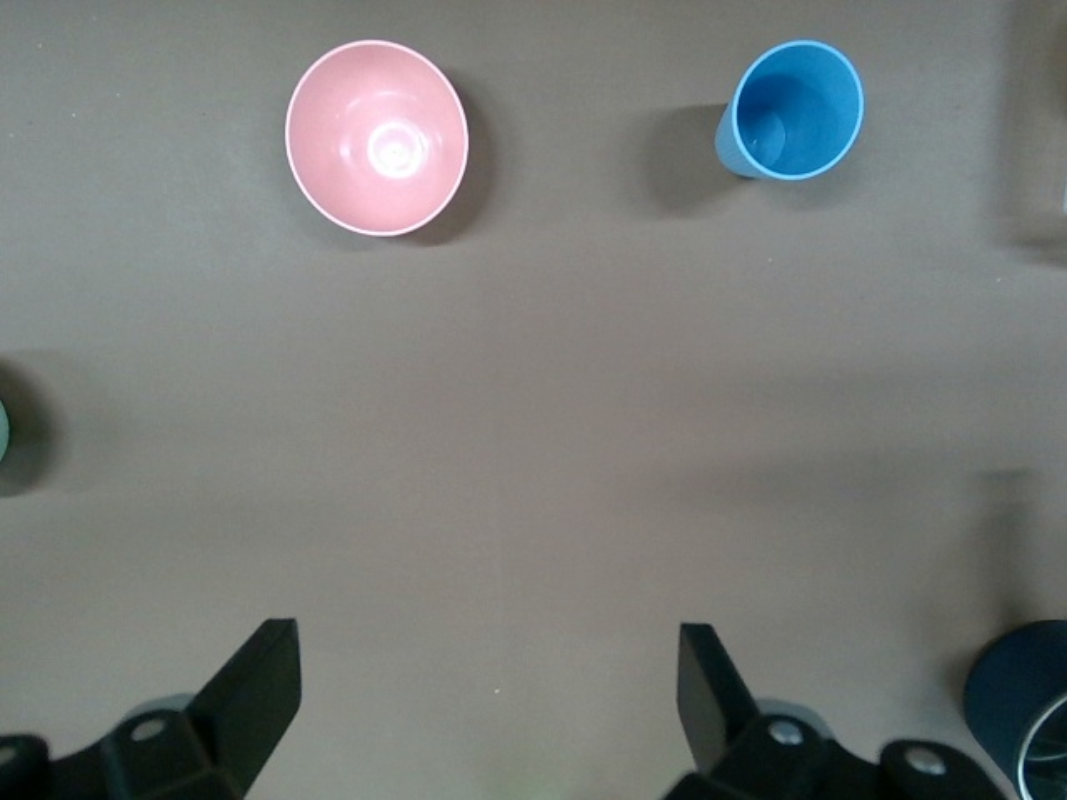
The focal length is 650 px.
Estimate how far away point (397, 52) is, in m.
0.46
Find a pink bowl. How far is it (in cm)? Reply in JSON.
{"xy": [375, 120], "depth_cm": 50.4}
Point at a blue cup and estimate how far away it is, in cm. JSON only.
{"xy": [791, 124], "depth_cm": 49.0}
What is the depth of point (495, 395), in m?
0.56
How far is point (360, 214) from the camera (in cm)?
50.3
